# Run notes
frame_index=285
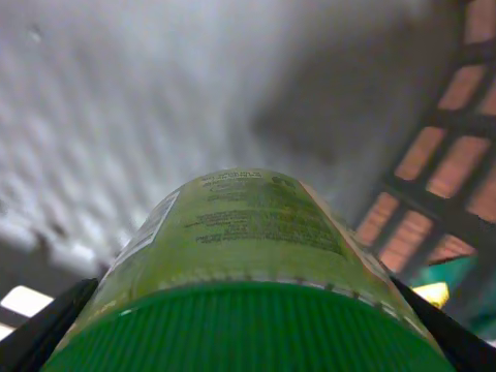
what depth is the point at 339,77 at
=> 16.7 cm
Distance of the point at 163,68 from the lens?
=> 15.9 cm
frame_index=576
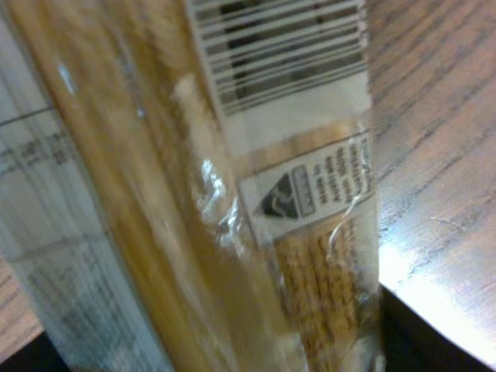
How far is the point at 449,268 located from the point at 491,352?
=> 4.0 cm
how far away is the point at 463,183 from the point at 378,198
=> 2.2 cm
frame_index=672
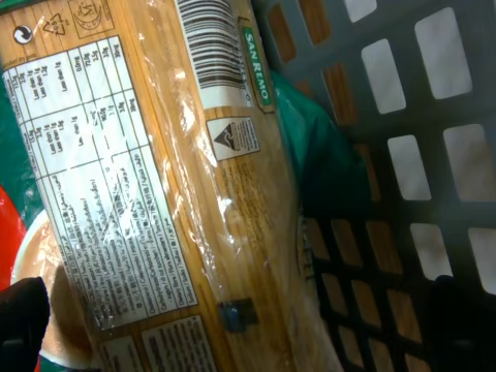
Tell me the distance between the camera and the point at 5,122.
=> 12.6 cm
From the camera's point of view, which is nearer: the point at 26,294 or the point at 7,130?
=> The point at 26,294
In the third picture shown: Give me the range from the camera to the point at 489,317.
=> 7.2 cm
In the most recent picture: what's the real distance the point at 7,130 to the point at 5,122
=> 0.3 cm
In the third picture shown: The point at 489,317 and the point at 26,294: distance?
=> 10.9 cm
